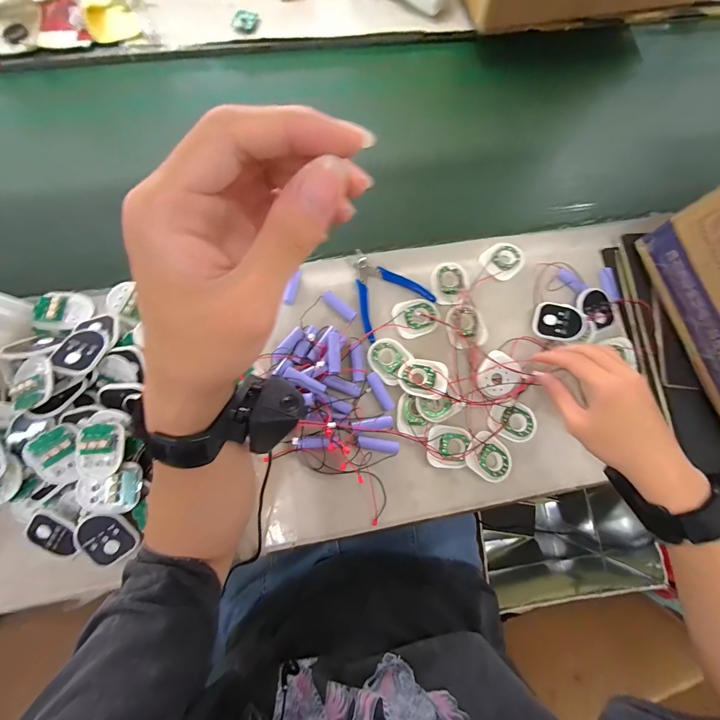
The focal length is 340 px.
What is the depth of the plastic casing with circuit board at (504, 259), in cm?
46.3
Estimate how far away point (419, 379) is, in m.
0.408
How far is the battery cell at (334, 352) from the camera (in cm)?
40.7
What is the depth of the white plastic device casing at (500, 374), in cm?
42.7
